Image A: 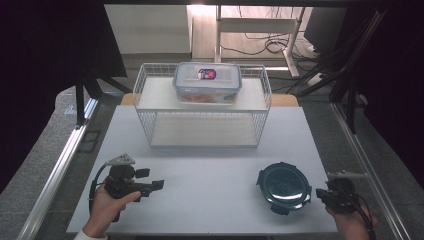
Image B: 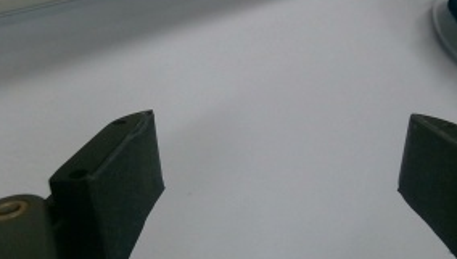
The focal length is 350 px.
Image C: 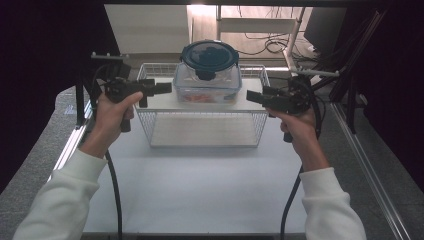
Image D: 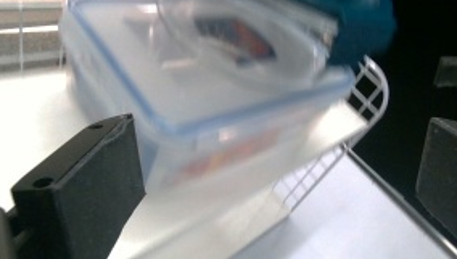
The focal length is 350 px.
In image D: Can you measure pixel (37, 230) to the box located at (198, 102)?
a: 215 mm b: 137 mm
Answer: b
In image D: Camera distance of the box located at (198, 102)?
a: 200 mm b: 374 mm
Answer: a
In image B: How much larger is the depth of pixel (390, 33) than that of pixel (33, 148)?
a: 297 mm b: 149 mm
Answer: b
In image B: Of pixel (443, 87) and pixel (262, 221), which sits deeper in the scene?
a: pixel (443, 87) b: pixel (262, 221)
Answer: a
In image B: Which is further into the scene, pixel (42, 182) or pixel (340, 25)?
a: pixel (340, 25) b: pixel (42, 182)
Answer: a
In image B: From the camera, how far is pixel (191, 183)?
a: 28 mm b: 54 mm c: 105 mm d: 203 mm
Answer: d
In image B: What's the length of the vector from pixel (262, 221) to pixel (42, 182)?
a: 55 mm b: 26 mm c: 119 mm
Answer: c
